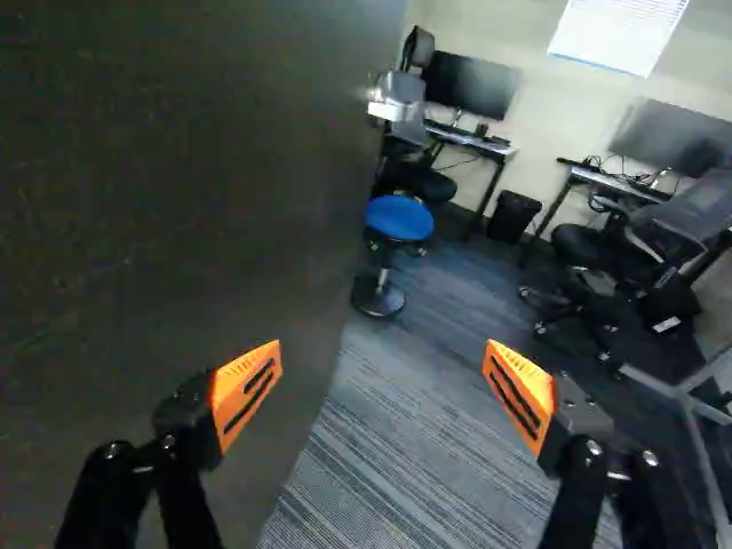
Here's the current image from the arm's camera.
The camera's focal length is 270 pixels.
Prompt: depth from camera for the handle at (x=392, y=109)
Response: 42 cm from the camera.

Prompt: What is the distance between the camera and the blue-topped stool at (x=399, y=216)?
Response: Roughly 120 cm.

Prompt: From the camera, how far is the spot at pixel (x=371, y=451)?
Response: Its depth is about 95 cm.

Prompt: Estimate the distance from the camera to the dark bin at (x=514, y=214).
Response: The dark bin at (x=514, y=214) sits about 242 cm away.

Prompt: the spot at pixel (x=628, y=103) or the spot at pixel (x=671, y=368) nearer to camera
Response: Going with the spot at pixel (x=671, y=368).

